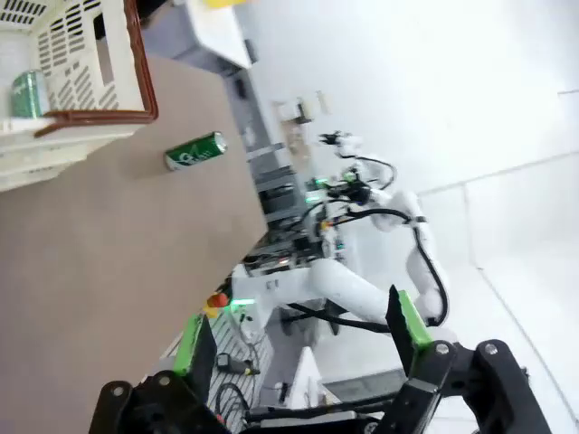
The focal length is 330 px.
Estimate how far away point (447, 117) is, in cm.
342.6
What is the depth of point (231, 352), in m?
0.996
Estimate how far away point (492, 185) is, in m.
3.514
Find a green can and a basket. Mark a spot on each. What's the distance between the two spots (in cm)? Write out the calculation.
Green can: at (195, 152), depth ≈ 65.5 cm
Basket: at (81, 64), depth ≈ 32.5 cm
Offset across the image ≈ 8.8 cm
Depth offset = 65.5 − 32.5 = 33.0 cm
Straight-line distance = √(offset across the image² + depth offset²) = √(8.8² + 33.0²) = 34.2 cm
